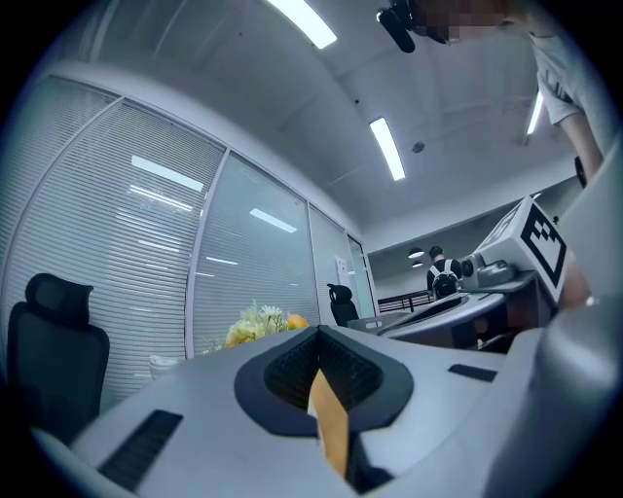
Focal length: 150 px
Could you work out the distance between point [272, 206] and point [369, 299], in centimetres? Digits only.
249.3
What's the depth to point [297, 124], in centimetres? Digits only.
188.3
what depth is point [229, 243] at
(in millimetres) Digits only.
872
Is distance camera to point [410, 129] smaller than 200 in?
yes
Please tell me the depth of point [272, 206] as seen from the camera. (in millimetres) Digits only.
1316
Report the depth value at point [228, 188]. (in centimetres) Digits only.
97.1
